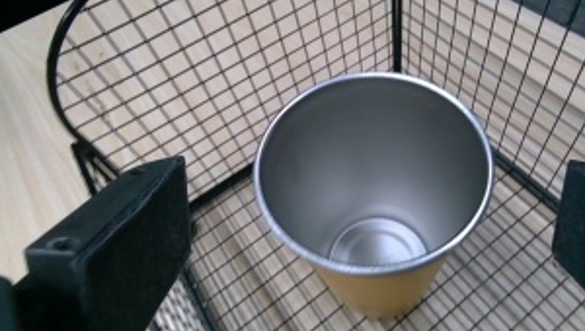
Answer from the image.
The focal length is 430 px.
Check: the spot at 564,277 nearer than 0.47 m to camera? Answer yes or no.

yes

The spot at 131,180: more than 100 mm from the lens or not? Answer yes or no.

no

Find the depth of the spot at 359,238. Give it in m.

0.253 m

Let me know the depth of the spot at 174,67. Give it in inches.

15.0 in

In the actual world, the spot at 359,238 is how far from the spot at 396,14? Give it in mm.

146 mm

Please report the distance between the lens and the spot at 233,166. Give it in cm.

29.4 cm

